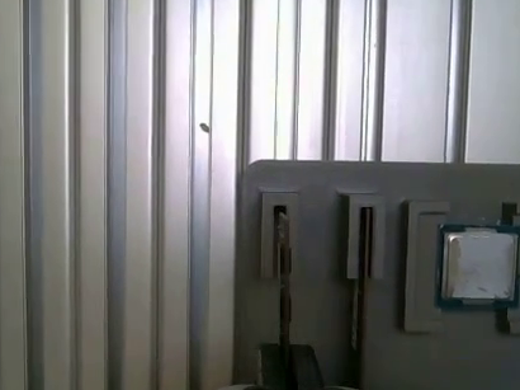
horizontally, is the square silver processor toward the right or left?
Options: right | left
right

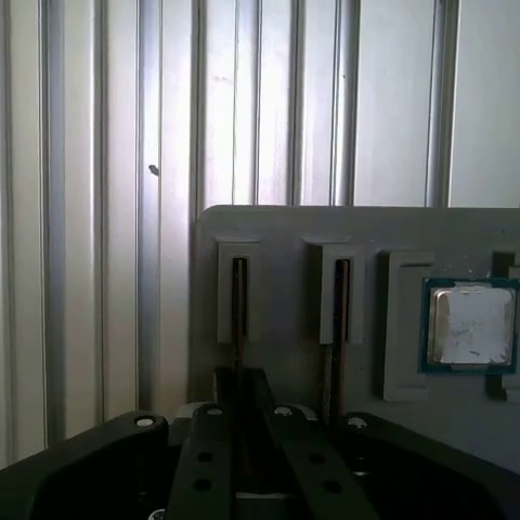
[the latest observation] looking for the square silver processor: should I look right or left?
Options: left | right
right

